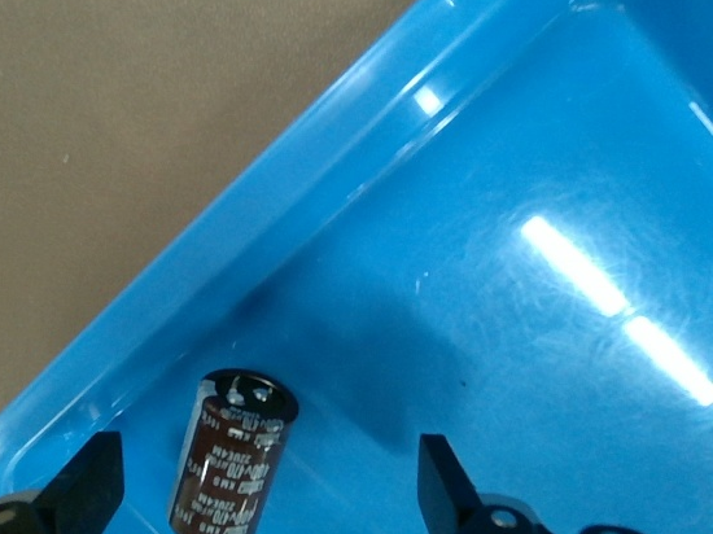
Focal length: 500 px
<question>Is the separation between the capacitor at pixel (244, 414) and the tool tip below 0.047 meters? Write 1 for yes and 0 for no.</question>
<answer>1</answer>
